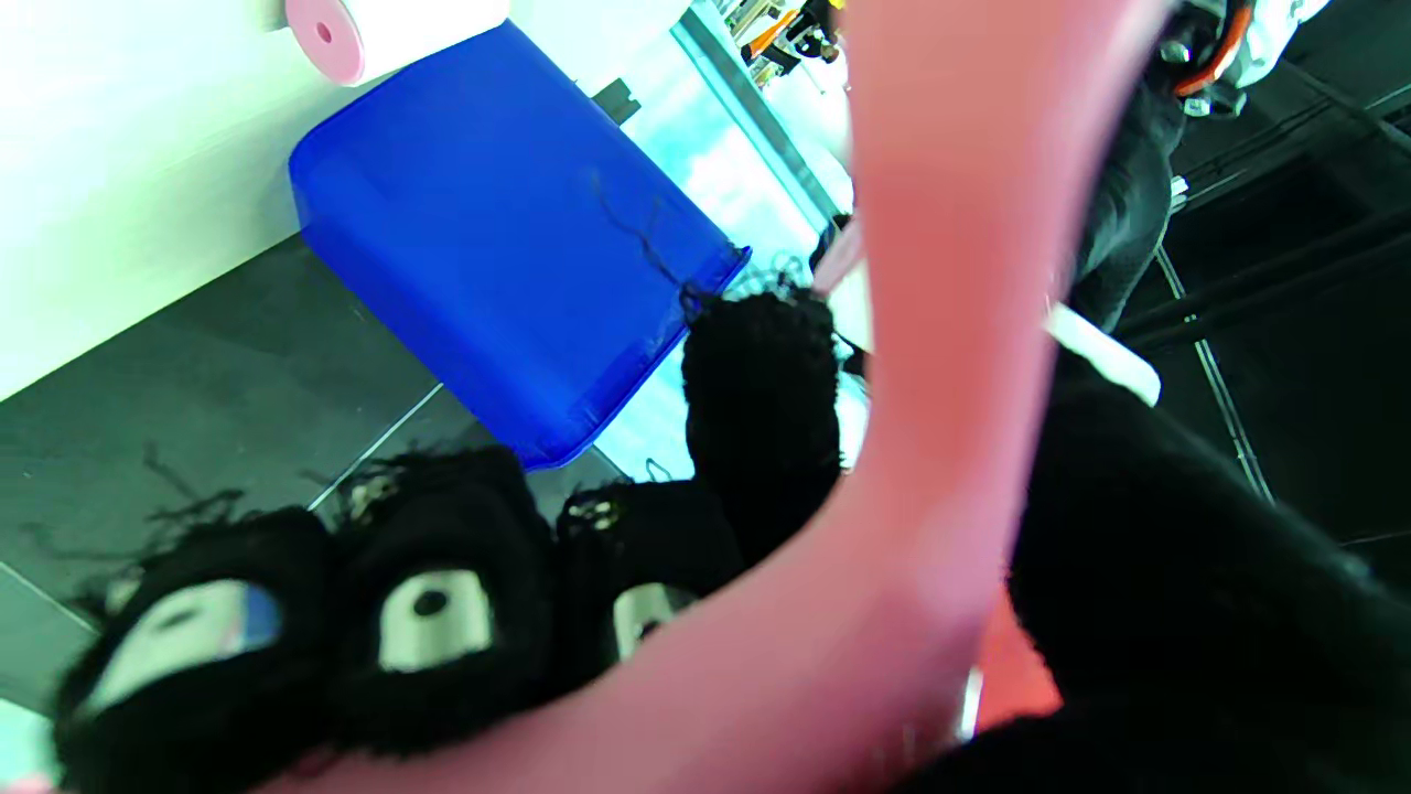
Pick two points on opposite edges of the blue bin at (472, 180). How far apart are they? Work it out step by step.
Actual size ≈ 24.5 cm
Edge pixels: (365, 96), (650, 372)
Size in pixels = √((650 - 365)² + (372 - 96)²) = 397 px
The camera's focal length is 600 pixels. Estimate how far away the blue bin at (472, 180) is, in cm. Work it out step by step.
Depth = focal length × actual size / size in pixels = 600 × 24.5 / 397 = 37.0 cm
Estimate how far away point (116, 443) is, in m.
0.396
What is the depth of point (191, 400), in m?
0.429
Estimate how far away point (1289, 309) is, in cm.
255.4
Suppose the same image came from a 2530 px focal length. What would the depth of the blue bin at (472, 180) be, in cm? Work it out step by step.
Depth = focal length × actual size / size in pixels = 2530 × 24.5 / 397 = 156.1 cm
